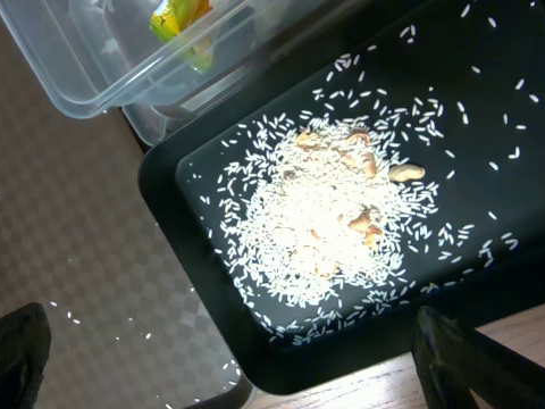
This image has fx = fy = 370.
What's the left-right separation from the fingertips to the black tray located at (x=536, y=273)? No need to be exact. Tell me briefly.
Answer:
Best guess: 18 cm to the right.
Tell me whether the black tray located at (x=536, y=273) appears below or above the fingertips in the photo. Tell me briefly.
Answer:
In the photo, the black tray located at (x=536, y=273) is above the fingertips.
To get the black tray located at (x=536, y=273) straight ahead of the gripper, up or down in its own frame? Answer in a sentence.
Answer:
Shift down.
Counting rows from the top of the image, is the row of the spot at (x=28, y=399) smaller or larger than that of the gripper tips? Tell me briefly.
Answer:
The row number is larger for the spot at (x=28, y=399).
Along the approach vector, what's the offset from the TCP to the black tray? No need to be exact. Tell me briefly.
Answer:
About 11 cm along the axis.
